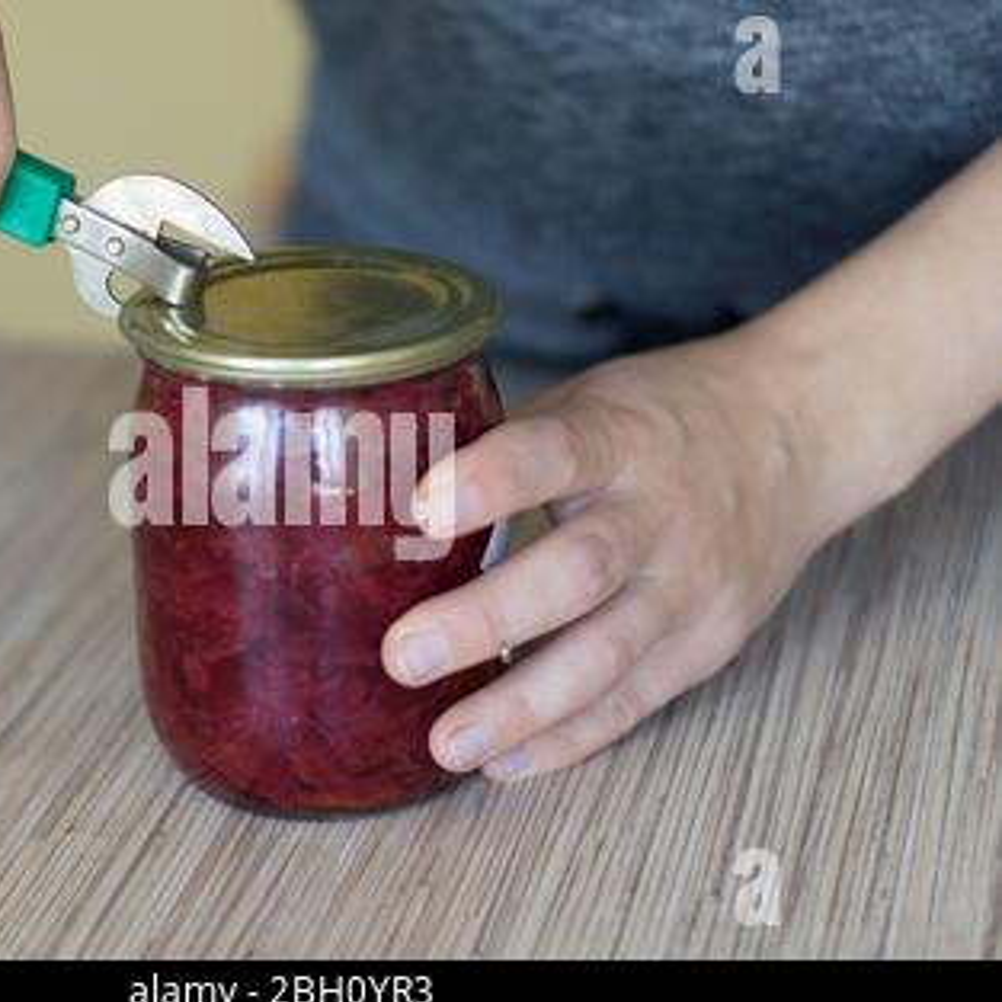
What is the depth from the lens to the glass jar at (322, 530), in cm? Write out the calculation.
Edge pixels: (304, 245), (304, 815)
Actual size across the view: about 18.4 cm
Size in the image = 815 - 245 = 570 px
Focal length: about 2320 px
Distance = focal length * actual size / size in the image = 2320 * 18.4 / 570 = 74.9 cm
